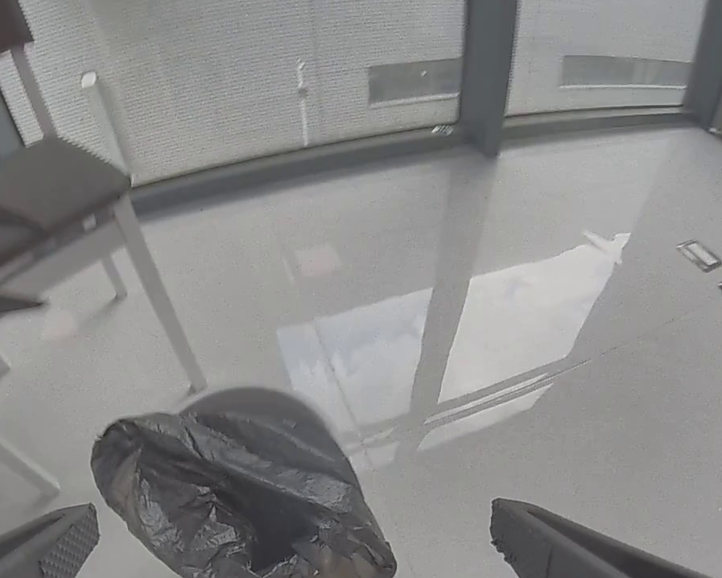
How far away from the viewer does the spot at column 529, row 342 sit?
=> around 82.6 centimeters
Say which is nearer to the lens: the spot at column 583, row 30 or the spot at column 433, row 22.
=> the spot at column 433, row 22
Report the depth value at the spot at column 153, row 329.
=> around 83.8 centimeters
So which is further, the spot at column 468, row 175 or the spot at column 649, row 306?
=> the spot at column 468, row 175
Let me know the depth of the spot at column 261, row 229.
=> around 109.6 centimeters
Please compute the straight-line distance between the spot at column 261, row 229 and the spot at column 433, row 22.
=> around 86.3 centimeters
